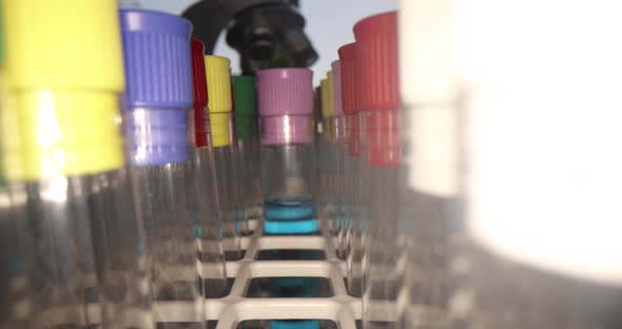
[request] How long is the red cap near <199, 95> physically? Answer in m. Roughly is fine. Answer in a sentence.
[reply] The object referred to as the red cap near <199, 95> is roughly 0.02 metres long.
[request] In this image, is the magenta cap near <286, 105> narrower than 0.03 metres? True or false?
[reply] true
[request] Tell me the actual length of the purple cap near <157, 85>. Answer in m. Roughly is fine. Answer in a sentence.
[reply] The estimate for the length of the purple cap near <157, 85> is 0.02 metres.
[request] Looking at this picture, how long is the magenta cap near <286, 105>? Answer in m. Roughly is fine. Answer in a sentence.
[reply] The length of the magenta cap near <286, 105> is about 0.02 metres.
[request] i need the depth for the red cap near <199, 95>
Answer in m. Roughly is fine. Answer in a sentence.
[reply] Seen from the camera, the red cap near <199, 95> lies at a depth of 0.09 metres.
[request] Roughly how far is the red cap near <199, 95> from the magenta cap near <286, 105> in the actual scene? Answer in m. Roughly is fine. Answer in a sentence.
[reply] The estimated distance from the magenta cap near <286, 105> to the red cap near <199, 95> is 0.05 metres.
